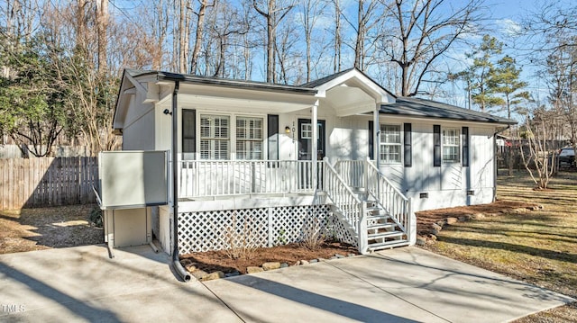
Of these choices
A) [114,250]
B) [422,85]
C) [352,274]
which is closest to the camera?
[352,274]

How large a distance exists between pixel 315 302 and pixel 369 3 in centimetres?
2091

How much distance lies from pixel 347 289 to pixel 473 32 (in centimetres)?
1848

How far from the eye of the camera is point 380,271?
5.87 metres

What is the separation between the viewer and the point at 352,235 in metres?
7.36

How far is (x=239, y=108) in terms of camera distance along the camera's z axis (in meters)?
8.40

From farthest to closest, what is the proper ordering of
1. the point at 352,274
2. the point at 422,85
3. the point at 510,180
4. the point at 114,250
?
the point at 422,85
the point at 510,180
the point at 114,250
the point at 352,274

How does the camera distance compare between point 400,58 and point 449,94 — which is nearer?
point 400,58

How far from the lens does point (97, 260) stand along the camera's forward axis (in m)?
6.41

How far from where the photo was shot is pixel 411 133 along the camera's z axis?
11.0 metres

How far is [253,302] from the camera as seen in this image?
453cm

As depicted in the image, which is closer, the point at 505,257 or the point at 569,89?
the point at 505,257

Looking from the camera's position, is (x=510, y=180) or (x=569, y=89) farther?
(x=510, y=180)

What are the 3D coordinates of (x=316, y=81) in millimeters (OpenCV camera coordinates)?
(674, -1903, 8250)

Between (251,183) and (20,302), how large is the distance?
4.18 meters

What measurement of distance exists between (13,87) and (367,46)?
60.1 feet

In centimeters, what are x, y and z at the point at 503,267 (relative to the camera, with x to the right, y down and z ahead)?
(373, 184, 603)

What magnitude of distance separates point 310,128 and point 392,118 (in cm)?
278

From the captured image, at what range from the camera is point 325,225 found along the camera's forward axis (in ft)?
26.3

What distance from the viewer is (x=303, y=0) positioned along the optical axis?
23438 millimetres

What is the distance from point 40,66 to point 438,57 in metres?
19.6

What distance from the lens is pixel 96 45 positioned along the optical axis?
537 inches

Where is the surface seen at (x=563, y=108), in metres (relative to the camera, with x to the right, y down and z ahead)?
(13.04, -2.52, 16.47)
